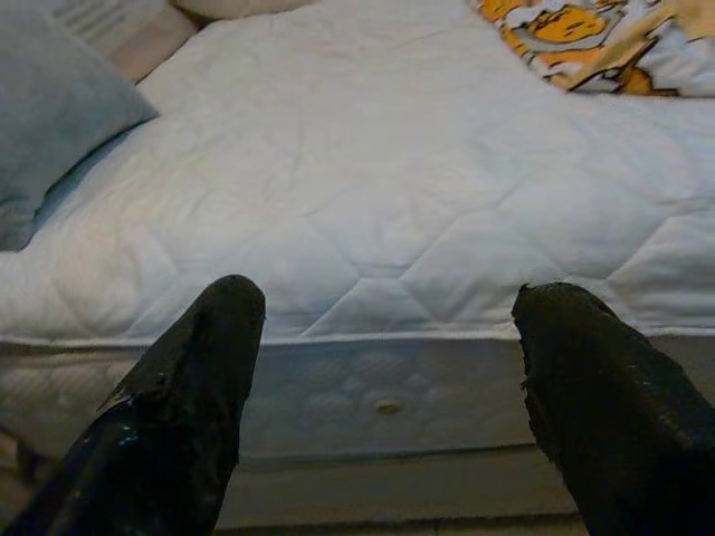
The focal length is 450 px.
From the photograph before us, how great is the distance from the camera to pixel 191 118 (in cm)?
71.8

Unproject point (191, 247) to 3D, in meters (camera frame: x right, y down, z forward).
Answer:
(-0.173, -0.019, 0.471)

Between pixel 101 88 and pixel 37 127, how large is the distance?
0.475ft

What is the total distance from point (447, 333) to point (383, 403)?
13.0cm

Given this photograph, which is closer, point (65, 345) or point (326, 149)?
point (65, 345)

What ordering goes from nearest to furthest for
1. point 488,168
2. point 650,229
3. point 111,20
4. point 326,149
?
1. point 650,229
2. point 488,168
3. point 326,149
4. point 111,20

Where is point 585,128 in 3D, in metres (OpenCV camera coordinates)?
(0.246, -0.147, 0.486)

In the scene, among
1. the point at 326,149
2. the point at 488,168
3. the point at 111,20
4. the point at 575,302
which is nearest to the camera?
the point at 575,302

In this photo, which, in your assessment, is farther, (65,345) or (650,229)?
(65,345)

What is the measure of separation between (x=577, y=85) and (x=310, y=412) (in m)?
0.497

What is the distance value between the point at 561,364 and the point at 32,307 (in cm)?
54.3

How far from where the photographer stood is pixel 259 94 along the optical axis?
75.4cm

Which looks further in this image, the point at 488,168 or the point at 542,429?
the point at 488,168

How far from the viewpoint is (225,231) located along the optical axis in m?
0.475

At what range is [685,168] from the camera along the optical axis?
0.422 metres

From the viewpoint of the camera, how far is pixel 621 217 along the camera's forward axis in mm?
408

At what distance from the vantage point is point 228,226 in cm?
47.9

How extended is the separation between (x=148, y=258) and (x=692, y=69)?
61.3 cm

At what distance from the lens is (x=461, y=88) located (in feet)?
2.036

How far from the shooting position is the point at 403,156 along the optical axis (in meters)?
0.514

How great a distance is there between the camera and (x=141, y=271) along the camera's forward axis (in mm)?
467

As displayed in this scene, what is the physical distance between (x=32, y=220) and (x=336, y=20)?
30.18 inches

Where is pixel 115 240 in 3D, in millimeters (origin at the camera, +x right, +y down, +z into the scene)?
(-266, -27, 495)
